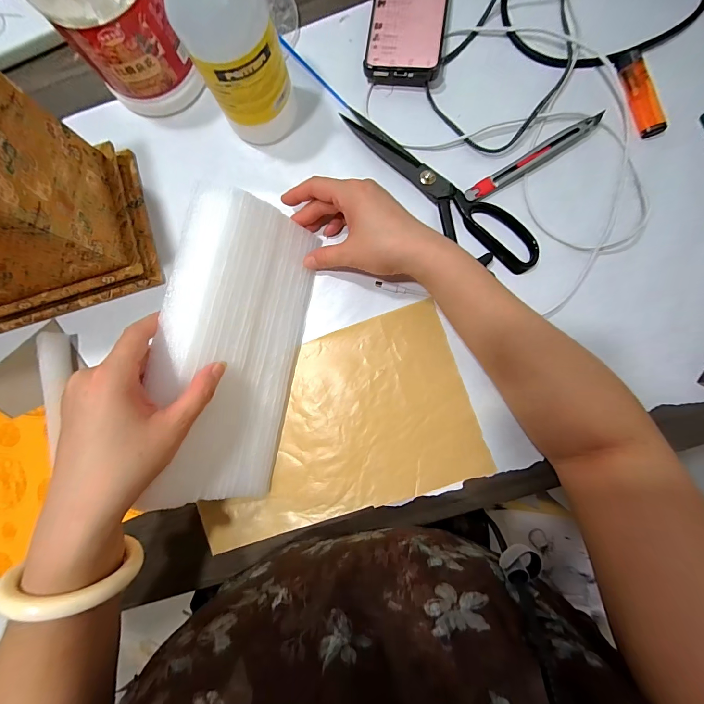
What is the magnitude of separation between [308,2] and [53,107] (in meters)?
0.32

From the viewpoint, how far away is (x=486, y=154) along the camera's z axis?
0.35 meters

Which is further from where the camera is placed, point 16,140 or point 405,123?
point 405,123

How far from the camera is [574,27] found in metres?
0.35

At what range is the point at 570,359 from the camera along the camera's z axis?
267mm

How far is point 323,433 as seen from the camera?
13.81 inches

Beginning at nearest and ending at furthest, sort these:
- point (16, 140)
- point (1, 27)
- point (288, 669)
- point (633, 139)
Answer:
1. point (288, 669)
2. point (16, 140)
3. point (633, 139)
4. point (1, 27)

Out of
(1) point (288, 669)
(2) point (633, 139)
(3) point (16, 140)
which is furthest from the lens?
(2) point (633, 139)

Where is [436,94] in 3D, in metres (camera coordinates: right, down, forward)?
(0.090, -0.273, 0.361)

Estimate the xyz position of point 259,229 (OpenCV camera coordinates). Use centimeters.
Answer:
(-8.1, -10.8, 29.9)

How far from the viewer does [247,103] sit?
0.31 metres

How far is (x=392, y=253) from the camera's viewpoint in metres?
0.28

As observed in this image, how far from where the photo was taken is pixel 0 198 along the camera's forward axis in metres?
0.23

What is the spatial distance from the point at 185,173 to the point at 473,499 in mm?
458

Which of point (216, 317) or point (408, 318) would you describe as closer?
point (216, 317)

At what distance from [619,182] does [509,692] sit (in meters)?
0.43

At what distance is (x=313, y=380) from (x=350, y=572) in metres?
0.18

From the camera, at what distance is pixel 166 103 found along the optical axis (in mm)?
367

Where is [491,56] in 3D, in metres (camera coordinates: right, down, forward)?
(0.147, -0.312, 0.359)

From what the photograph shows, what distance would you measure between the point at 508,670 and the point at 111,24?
51.5 cm

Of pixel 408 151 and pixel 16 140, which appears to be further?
pixel 408 151

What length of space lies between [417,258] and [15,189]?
29.6 centimetres

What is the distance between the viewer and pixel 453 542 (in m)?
0.24
